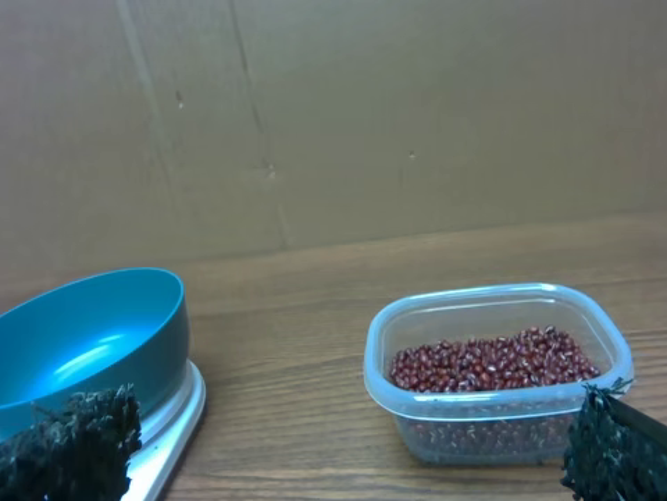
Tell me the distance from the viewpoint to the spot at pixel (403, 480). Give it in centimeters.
28.8 cm

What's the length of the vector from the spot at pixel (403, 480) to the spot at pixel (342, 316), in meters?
0.206 m

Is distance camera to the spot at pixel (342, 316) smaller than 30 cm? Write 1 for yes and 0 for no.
0

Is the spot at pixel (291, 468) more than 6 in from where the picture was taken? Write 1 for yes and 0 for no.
1

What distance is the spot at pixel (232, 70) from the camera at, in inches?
22.5 in

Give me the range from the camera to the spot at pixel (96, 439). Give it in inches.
3.3 in

